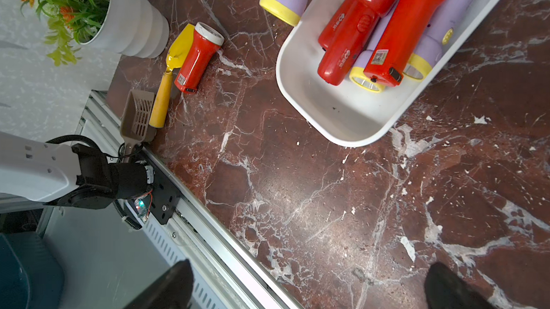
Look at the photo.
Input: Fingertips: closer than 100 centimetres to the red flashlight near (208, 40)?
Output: Yes.
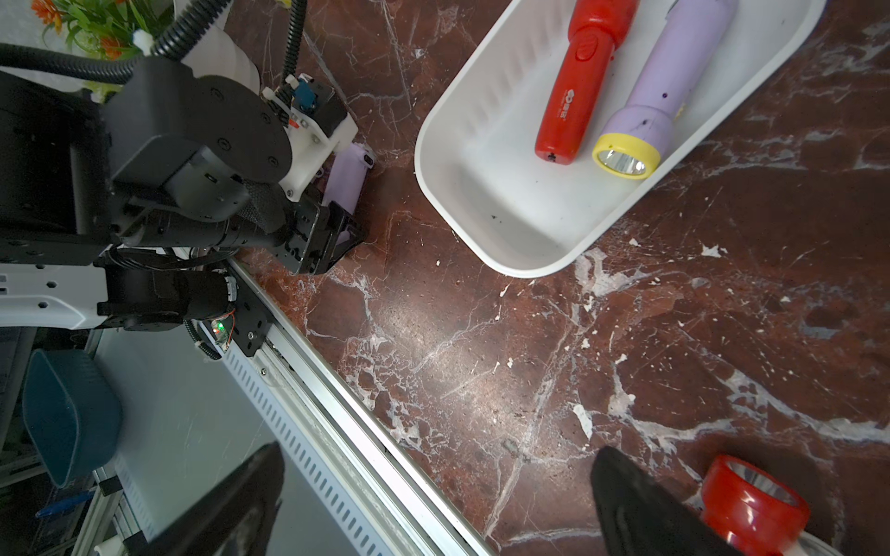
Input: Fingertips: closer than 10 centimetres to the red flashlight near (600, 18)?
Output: No.
